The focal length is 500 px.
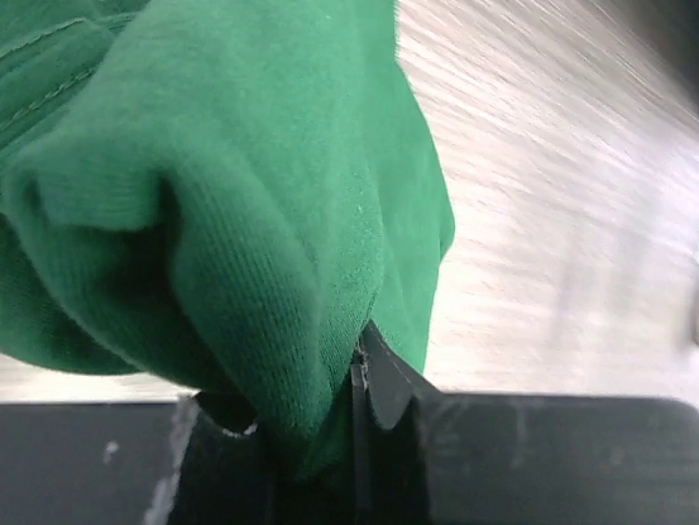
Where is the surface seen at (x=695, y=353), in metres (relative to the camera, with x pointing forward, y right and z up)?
(0.558, 0.385, -0.101)

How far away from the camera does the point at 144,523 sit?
41 millimetres

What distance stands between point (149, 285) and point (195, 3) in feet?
0.195

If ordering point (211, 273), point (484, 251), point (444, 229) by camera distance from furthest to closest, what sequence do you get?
1. point (484, 251)
2. point (444, 229)
3. point (211, 273)

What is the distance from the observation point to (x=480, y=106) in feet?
1.034

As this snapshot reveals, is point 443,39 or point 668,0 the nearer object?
point 443,39

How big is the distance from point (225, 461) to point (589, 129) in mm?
401

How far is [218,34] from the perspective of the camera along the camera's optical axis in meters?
0.098

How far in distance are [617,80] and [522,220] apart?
0.487 ft

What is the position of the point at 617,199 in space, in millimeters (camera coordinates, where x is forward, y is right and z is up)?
(419, 225, 53)

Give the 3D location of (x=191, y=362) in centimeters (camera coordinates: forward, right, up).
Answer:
(9.2, -3.0, -1.9)

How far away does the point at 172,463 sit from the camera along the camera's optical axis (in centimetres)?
4.5

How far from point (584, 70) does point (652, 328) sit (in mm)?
271

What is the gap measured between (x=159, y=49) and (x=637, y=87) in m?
0.432

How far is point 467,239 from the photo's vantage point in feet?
1.072

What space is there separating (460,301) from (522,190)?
92 mm

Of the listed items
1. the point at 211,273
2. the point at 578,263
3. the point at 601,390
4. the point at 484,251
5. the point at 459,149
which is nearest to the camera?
the point at 211,273

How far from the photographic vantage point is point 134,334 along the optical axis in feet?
0.294

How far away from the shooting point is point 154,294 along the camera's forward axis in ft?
0.299

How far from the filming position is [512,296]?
1.189ft

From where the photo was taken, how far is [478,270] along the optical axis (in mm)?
337

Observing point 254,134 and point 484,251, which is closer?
point 254,134

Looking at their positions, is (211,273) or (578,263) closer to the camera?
(211,273)
